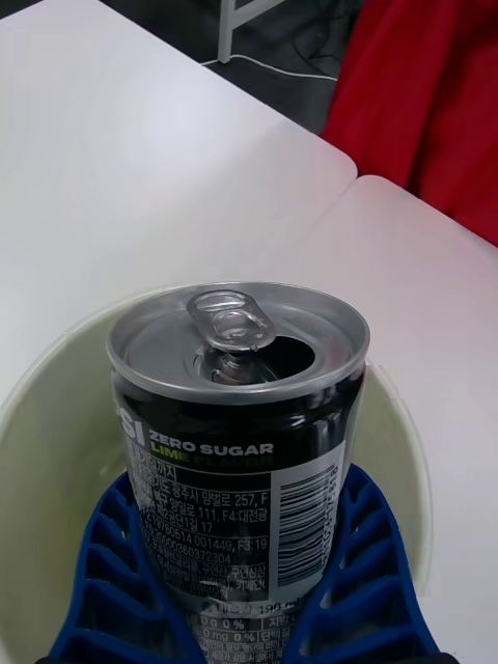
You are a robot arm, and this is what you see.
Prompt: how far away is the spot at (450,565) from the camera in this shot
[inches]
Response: 15

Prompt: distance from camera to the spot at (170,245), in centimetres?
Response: 50

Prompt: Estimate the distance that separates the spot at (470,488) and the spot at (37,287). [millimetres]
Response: 519

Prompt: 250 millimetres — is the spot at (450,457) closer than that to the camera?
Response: No.

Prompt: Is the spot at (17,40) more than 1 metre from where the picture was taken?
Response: No.

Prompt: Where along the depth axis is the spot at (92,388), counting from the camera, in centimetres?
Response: 24

